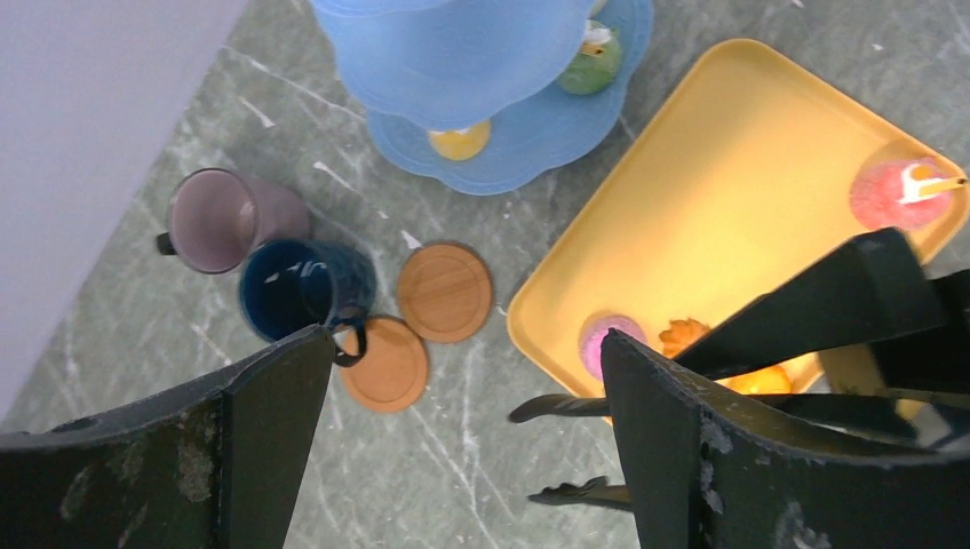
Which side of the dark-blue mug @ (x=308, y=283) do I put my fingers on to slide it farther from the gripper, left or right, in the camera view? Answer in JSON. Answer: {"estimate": "right"}
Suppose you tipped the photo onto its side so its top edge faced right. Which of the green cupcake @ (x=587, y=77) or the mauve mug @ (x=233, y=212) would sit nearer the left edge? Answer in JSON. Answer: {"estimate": "the mauve mug"}
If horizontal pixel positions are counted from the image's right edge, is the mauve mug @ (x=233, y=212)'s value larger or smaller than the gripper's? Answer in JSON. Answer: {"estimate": "larger"}
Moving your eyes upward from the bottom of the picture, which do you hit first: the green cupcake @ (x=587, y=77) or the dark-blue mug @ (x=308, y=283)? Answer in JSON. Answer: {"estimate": "the dark-blue mug"}
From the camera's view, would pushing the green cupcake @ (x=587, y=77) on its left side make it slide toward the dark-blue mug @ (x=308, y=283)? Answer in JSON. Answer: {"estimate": "no"}
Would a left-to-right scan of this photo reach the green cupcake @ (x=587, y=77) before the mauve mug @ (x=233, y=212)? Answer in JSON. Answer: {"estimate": "no"}
